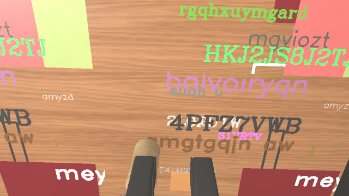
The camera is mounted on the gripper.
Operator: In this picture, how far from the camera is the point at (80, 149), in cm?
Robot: 20.1 cm.
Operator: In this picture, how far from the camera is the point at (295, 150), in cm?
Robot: 20.0 cm.
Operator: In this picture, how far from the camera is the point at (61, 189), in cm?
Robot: 22.0 cm.
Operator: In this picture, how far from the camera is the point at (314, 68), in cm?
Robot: 17.0 cm.
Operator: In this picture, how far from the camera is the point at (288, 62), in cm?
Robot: 16.8 cm.
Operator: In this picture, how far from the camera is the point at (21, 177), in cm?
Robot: 21.4 cm.
